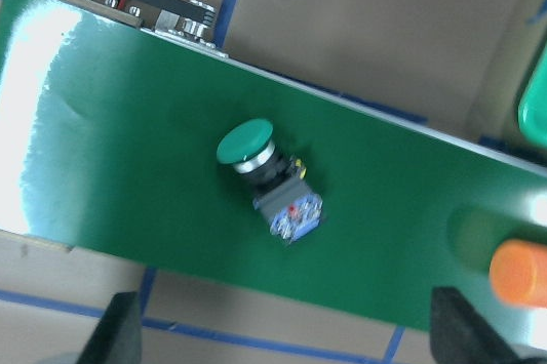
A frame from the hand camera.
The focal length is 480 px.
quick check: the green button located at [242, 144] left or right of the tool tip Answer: Left for the green button located at [242, 144].
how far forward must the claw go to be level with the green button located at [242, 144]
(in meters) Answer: Roughly 0.142 meters ahead of the tips.
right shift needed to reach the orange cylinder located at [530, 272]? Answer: Yes.
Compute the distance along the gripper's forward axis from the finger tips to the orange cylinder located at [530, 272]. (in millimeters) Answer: Around 172 millimeters to go.
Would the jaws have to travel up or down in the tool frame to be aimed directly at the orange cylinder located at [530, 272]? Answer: Move the gripper down.
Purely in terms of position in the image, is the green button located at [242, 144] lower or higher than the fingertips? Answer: In the image, the green button located at [242, 144] appears higher than the fingertips.
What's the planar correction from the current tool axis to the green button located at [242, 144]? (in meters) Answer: It's 0.014 meters left and 0.033 meters up.
